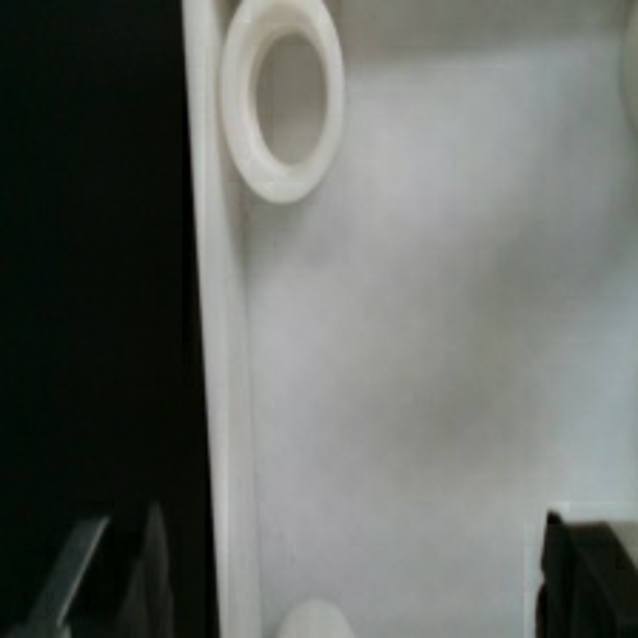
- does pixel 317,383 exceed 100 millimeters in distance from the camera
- yes
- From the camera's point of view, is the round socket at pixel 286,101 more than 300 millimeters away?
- no
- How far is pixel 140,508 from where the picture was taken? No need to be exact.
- I'd estimate 168 millimeters.
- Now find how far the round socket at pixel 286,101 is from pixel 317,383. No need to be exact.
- Straight line: 54 millimeters.
